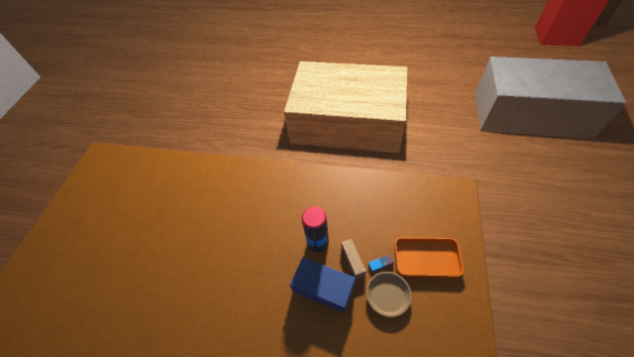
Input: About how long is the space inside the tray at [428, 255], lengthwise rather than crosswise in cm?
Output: Roughly 13.7 cm
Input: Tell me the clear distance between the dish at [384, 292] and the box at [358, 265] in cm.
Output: Roughly 1.7 cm
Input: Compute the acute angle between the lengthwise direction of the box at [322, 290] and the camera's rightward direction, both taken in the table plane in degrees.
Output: Roughly 23 deg
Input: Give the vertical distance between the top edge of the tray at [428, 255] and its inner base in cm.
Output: Roughly 1.7 cm
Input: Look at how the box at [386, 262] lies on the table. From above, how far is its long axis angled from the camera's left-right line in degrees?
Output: Roughly 20 deg
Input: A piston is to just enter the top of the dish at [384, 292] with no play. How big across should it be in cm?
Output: Roughly 8.8 cm
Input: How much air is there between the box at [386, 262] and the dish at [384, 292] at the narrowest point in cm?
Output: Roughly 1.2 cm
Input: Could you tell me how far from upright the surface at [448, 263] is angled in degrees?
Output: Roughly 90 deg
